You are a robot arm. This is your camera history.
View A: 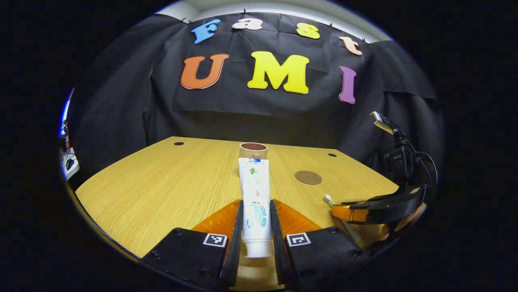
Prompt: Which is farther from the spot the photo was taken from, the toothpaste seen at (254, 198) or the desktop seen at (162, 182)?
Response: Comparing the desktop seen at (162, 182) and the toothpaste seen at (254, 198), the more distant object is the desktop.

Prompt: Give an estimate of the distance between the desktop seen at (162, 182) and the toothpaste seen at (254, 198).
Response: Straight-line distance, the desktop seen at (162, 182) to the toothpaste seen at (254, 198): 0.280 m.

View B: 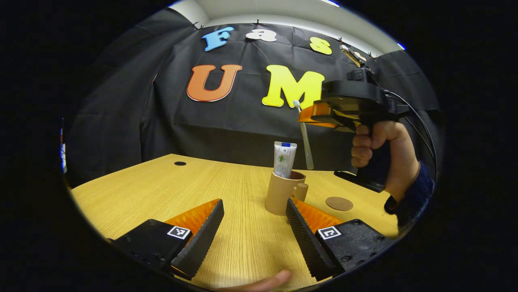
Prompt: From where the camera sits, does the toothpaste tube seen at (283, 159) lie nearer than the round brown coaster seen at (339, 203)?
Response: yes

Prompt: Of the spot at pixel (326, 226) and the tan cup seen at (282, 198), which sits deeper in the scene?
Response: Measured from the camera, the farther of the spot at pixel (326, 226) and the tan cup seen at (282, 198) is the tan cup seen at (282, 198).

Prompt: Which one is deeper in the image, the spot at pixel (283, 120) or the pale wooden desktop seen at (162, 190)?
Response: Out of the pale wooden desktop seen at (162, 190) and the spot at pixel (283, 120), the one further from the camera is the spot at pixel (283, 120).

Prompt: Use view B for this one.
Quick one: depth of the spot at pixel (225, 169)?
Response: The scene depth at the spot at pixel (225, 169) is 0.513 m.

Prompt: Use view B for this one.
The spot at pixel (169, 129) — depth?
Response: The depth of the spot at pixel (169, 129) is 0.565 m.

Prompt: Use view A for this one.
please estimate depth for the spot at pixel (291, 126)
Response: The estimated depth of the spot at pixel (291, 126) from the camera is 0.685 m.

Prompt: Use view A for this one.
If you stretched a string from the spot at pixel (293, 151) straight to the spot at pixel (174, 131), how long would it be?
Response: Taking depth into account, the spot at pixel (293, 151) and the spot at pixel (174, 131) are 0.710 m apart.

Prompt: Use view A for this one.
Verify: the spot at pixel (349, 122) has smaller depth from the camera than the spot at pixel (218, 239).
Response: no

